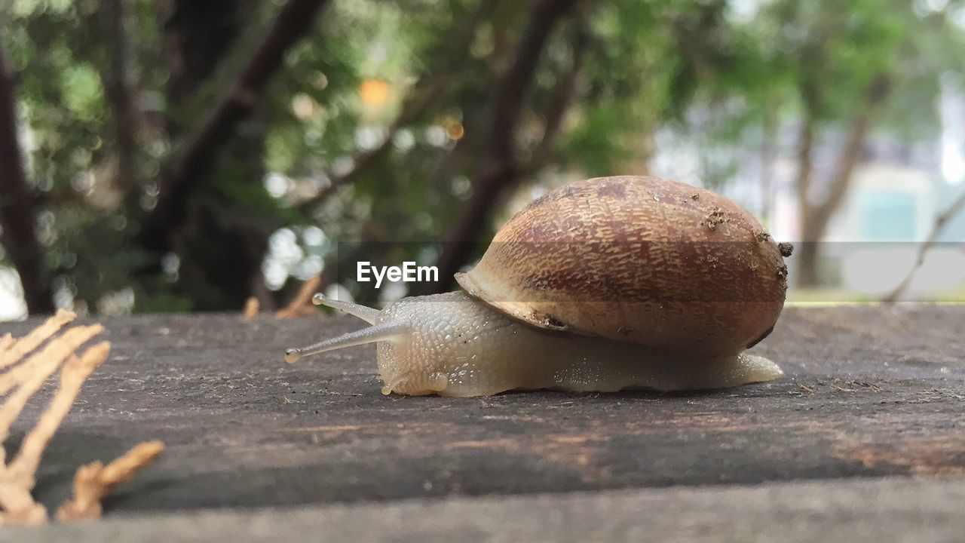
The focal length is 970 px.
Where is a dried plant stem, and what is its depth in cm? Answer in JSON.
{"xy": [55, 412], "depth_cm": 8.9}
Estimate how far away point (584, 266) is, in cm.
11.8
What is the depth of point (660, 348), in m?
0.122
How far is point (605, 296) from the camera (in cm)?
11.8
